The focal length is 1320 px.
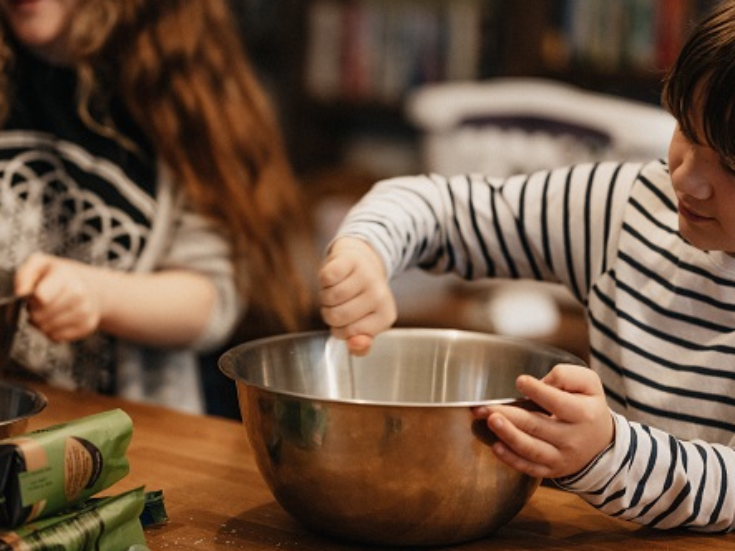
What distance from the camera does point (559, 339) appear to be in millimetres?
2575

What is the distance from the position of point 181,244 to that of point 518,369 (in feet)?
2.35

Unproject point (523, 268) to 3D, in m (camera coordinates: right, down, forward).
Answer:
(0.17, -0.01, 1.42)

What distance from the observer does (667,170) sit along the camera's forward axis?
133 cm

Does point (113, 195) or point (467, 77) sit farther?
point (467, 77)

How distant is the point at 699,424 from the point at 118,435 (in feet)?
1.79

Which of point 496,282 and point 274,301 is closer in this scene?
point 274,301

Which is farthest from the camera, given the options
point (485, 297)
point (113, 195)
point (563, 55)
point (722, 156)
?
point (563, 55)

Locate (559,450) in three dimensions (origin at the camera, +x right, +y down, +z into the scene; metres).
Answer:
(0.14, 0.13, 0.96)

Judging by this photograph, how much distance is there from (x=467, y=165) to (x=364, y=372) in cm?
191

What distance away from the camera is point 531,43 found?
11.7 ft

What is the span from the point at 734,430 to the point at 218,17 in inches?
37.8

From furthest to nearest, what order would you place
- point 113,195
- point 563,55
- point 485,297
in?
1. point 563,55
2. point 485,297
3. point 113,195

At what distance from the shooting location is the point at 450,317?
9.37 feet

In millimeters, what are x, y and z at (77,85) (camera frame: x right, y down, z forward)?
(-380, -249, 1720)

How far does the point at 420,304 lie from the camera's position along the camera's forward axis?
9.45ft

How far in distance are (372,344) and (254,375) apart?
0.13m

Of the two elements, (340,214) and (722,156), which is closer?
(722,156)

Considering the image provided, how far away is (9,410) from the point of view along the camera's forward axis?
1.09 m

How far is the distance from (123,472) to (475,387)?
0.34 metres

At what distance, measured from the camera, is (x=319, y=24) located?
13.1 feet

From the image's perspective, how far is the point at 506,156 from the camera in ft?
9.87

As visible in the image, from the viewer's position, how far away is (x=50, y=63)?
1.74 meters
